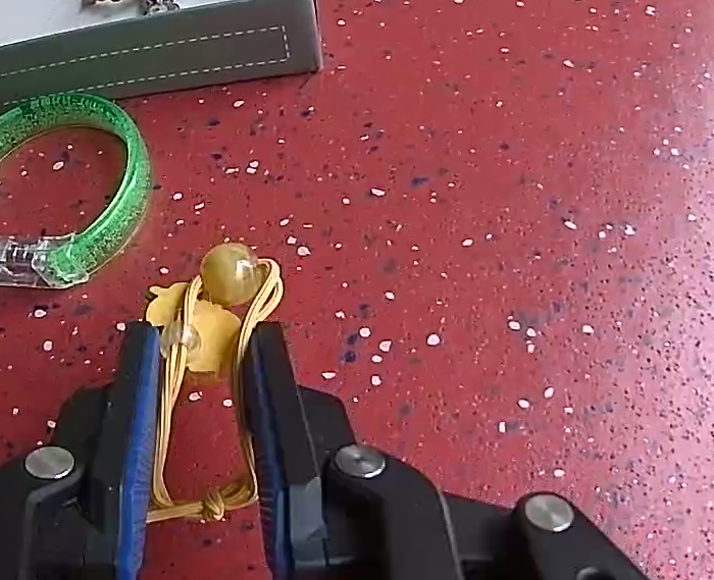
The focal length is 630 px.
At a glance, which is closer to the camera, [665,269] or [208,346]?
[208,346]

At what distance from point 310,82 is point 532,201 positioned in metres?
0.087

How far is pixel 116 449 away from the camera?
0.251ft

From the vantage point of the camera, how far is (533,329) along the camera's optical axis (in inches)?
6.65

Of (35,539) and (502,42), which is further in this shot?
(502,42)

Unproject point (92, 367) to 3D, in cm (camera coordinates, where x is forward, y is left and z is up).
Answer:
(16.5, 7.3, -2.4)

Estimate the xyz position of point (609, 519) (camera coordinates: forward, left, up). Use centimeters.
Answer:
(14.5, -6.7, -6.0)

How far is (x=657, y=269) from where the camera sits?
17.5 centimetres

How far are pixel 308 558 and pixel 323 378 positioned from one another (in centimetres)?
9.4

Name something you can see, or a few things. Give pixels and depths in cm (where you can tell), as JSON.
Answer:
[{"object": "tray", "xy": [31, 83], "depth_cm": 19.3}, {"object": "yellow cord hair tie", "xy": [216, 307]}]

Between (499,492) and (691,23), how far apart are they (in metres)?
0.201

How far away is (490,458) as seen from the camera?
154 millimetres

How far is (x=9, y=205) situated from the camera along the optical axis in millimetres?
190

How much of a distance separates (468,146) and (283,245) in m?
0.068

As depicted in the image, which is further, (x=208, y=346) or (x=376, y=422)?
(x=376, y=422)

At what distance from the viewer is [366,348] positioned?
16.8cm

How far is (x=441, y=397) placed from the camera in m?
0.162

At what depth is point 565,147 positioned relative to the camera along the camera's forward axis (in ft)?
0.641
